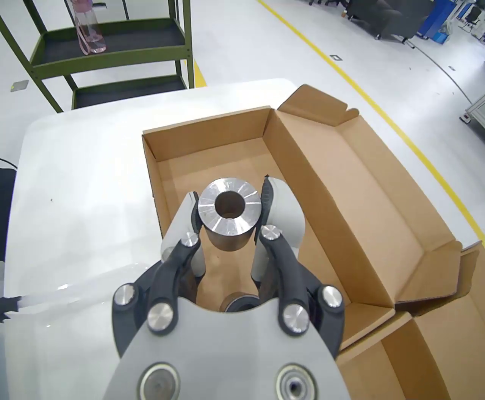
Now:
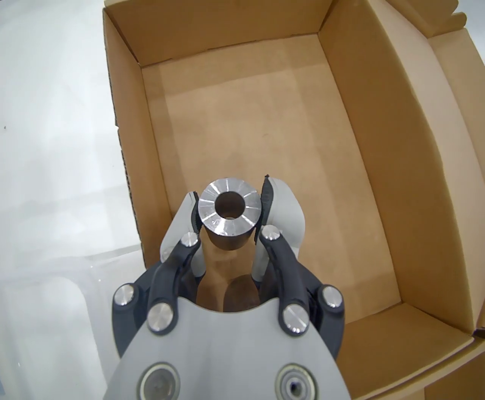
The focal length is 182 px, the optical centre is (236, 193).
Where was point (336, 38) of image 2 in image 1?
[271, 140]
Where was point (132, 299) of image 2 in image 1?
on the gripper
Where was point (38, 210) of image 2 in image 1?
[75, 258]
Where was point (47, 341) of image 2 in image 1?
[69, 371]
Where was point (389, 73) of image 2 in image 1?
[298, 158]
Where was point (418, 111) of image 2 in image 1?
[314, 176]
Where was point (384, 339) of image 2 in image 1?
hidden
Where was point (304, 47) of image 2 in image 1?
[255, 145]
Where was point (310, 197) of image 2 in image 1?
hidden
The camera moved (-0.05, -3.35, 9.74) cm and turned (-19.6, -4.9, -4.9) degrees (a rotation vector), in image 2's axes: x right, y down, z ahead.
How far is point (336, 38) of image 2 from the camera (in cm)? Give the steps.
Match in image 1: (271, 140)
Lens distortion: too large to triangulate
Depth ≈ 17.0 cm
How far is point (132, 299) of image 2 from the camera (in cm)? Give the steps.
Match in image 1: it moves with the camera, so can't triangulate
Depth ≈ 6.7 cm
